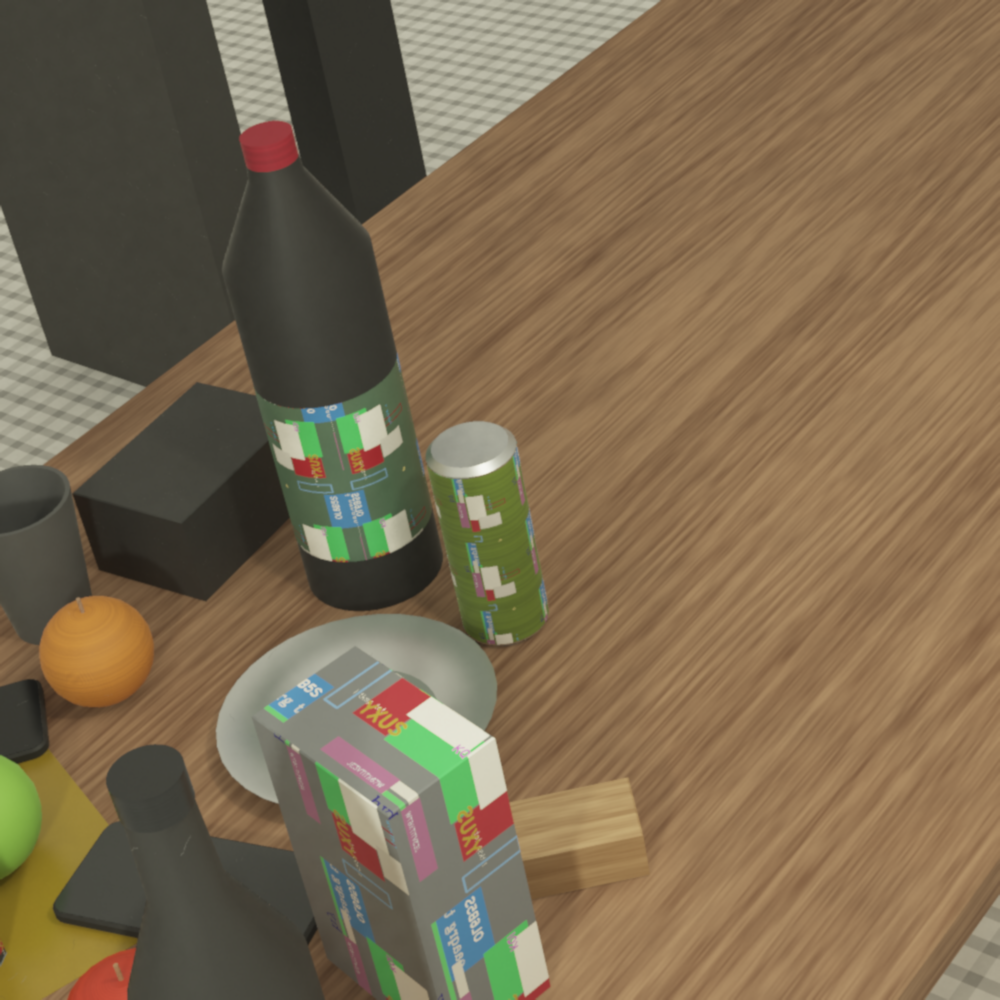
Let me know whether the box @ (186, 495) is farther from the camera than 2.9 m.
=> No
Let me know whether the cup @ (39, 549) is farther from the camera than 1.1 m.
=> Yes
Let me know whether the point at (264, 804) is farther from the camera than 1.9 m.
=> No
